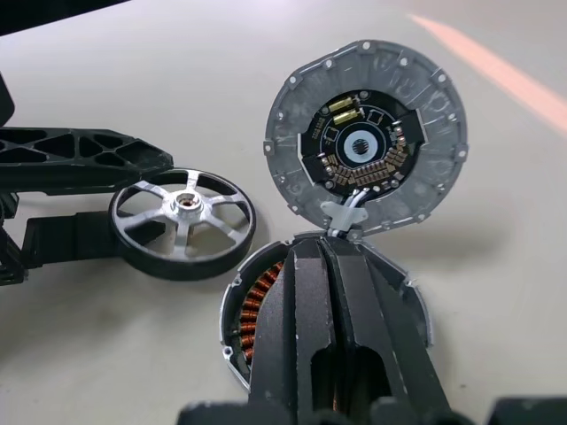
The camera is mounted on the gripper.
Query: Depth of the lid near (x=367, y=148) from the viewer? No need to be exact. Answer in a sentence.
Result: Seen from the camera, the lid near (x=367, y=148) lies at a depth of 165 millimeters.
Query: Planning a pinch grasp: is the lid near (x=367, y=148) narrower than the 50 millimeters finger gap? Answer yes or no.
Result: no
